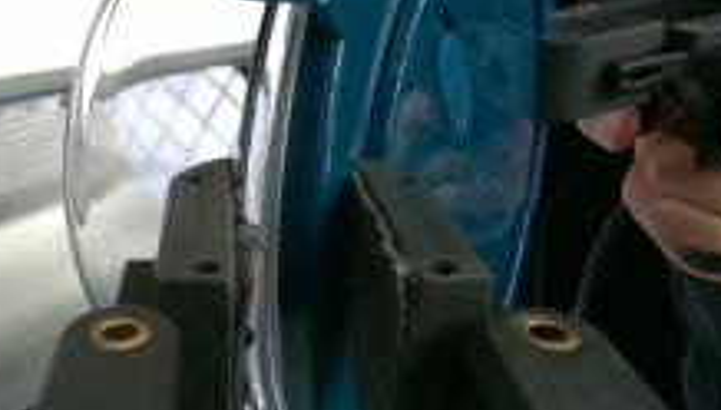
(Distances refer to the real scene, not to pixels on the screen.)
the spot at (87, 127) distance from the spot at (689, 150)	211 millimetres
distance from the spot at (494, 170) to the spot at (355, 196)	112 millimetres
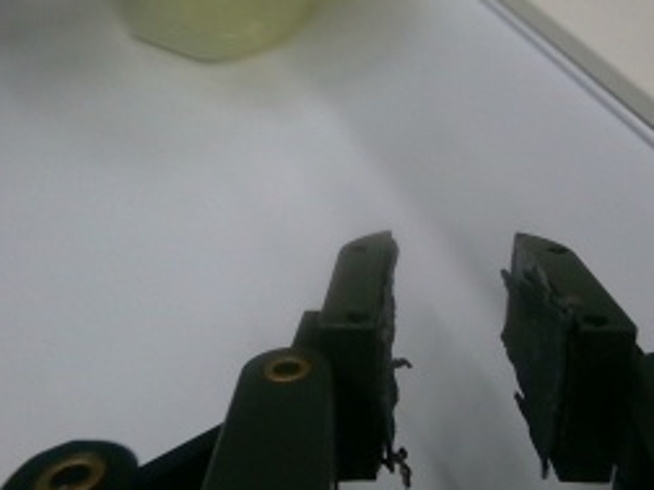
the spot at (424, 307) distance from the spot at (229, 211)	68 millimetres
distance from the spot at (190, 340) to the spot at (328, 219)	54 millimetres
